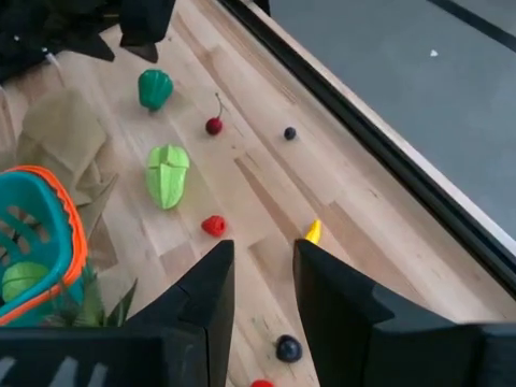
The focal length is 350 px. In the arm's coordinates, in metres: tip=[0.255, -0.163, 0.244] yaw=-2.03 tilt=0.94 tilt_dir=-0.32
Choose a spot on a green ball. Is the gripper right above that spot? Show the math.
Green ball: at (26, 273)
Going straight down, the gripper lands at: (295, 358)
Error right in the picture ≈ -0.276 m
Error up in the picture ≈ 0.081 m
Picture right, in the arm's axes = (cos(yaw), sin(yaw)) = (cos(-2.03), sin(-2.03)) = (-0.443, -0.896)
Picture up, in the arm's axes = (-sin(yaw), cos(yaw)) = (0.896, -0.443)
Move = error right × picture right + error up × picture up = -0.276 × (-0.443, -0.896) + 0.081 × (0.896, -0.443) = (0.195, 0.211) m
Target = tip + move = (0.255, -0.163) + (0.195, 0.211) = (0.450, 0.048) m
Length of the move = √(0.195² + 0.211²) = 0.287 m
Lined up (within 0.02 m)? 0.287 ≥ 0.02, so no
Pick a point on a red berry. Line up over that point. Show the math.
Red berry: at (214, 124)
Going straight down, the gripper lands at: (295, 358)
Error right in the picture ≈ -0.082 m
Error up in the picture ≈ 0.281 m
Picture right, in the arm's axes = (cos(yaw), sin(yaw)) = (cos(-2.03), sin(-2.03)) = (-0.443, -0.896)
Picture up, in the arm's axes = (-sin(yaw), cos(yaw)) = (0.896, -0.443)
Move = error right × picture right + error up × picture up = -0.082 × (-0.443, -0.896) + 0.281 × (0.896, -0.443) = (0.288, -0.051) m
Target = tip + move = (0.255, -0.163) + (0.288, -0.051) = (0.543, -0.214) m
Length of the move = √(0.288² + (-0.051)²) = 0.292 m
Lined up before the move (within 0.02 m)? 0.292 ≥ 0.02, so no
